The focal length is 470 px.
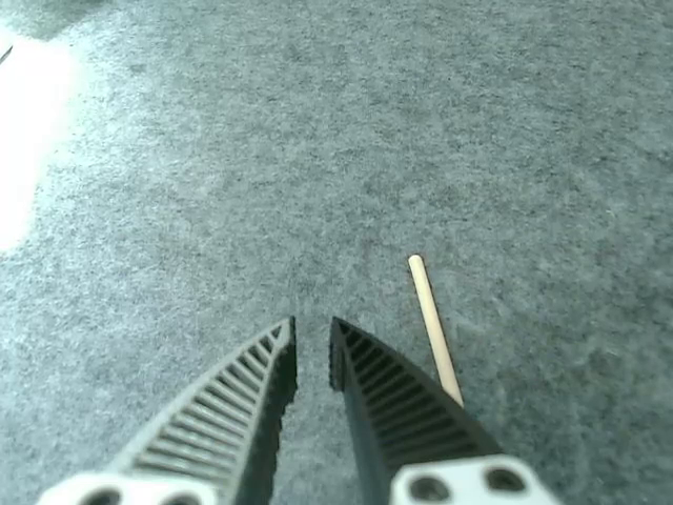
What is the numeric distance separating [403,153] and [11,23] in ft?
0.92

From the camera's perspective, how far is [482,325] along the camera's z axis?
19.0 centimetres

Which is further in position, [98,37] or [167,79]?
[98,37]

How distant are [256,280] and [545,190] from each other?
141 mm

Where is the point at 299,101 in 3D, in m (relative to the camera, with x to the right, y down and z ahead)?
(-0.020, -0.084, 0.263)

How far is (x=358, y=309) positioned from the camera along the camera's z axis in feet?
0.65

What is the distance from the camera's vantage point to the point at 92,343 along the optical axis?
0.638ft

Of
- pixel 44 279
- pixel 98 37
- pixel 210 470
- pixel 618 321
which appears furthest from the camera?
pixel 98 37

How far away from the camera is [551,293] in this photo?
19.6 cm

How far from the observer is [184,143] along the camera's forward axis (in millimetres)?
250

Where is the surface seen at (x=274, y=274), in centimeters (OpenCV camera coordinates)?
(-2.6, 0.9, 20.8)

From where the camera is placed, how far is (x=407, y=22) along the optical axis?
294 millimetres

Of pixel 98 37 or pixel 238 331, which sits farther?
pixel 98 37

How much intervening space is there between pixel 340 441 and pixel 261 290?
0.228 feet

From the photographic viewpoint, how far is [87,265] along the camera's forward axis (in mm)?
214

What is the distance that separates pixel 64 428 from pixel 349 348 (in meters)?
0.13

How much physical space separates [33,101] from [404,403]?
0.28 meters

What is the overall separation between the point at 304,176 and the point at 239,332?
8.5cm

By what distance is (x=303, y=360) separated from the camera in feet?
0.61

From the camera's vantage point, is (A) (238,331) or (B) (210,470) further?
(A) (238,331)

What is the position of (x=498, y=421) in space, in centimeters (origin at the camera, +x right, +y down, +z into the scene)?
(5.9, 6.0, 17.2)

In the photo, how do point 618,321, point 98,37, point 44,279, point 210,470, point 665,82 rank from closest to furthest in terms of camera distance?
point 210,470
point 618,321
point 44,279
point 665,82
point 98,37

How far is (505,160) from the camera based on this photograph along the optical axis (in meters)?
0.23
